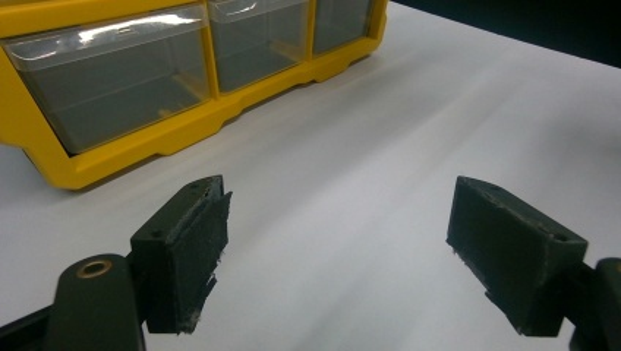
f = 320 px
### Which is the far one, the spot at <273, 268> or the spot at <309, 215>?
The spot at <309, 215>

### Determine the distance from the spot at <5, 180> to the spot at <296, 79>. Report lengths in cm. A rough figure will do.
Around 26 cm

### how far away is the spot at <5, 180> from the camera in this shot
Report lengths in cm. A rough figure will do.
Around 23 cm

